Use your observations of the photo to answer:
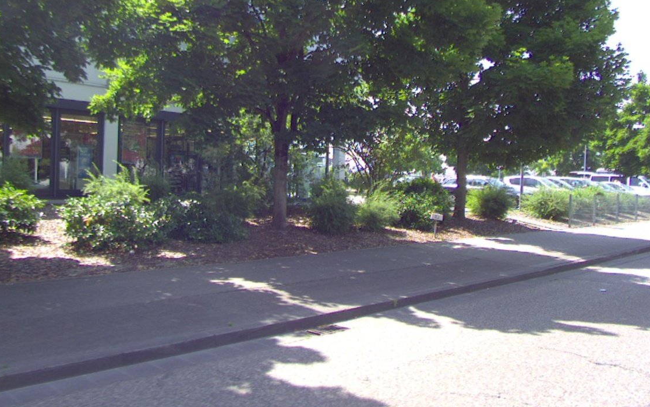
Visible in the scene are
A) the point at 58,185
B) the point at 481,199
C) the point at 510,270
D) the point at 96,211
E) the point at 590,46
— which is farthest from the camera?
the point at 481,199

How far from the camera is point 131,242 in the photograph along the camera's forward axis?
31.7 feet

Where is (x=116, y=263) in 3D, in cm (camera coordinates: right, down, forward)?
(-315, 88, 840)

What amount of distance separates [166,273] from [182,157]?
47.6 feet

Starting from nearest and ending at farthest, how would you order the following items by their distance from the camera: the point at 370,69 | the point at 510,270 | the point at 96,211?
the point at 96,211
the point at 510,270
the point at 370,69

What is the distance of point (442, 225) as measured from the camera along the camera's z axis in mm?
16750

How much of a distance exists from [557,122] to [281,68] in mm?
8401

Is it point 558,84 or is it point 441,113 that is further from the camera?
point 441,113

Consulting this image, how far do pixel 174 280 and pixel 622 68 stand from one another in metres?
12.8

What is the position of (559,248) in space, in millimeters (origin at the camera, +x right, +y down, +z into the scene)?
(5281, 977, 14211)

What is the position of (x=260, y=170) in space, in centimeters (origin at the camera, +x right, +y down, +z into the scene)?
(-188, -91, 1651)

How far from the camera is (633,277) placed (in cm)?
1107

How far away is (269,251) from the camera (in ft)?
35.6

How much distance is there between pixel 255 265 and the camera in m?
9.32

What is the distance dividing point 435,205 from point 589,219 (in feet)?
32.0

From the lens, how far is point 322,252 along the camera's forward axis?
37.0 ft

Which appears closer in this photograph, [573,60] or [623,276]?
[623,276]

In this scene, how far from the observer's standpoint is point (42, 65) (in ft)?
25.6

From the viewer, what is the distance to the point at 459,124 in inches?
770

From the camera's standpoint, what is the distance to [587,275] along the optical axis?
11241 mm

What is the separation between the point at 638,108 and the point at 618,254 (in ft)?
78.5

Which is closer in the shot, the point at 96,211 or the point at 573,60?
the point at 96,211

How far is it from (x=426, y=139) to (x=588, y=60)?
4769 millimetres
